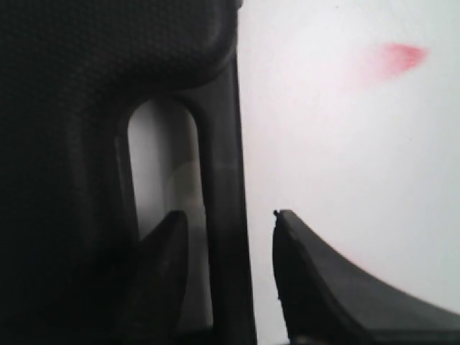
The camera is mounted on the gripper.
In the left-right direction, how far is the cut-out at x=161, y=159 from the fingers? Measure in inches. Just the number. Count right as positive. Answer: -1
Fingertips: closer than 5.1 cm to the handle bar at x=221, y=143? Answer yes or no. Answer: yes
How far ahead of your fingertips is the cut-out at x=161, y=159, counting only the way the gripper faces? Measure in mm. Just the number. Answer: 34
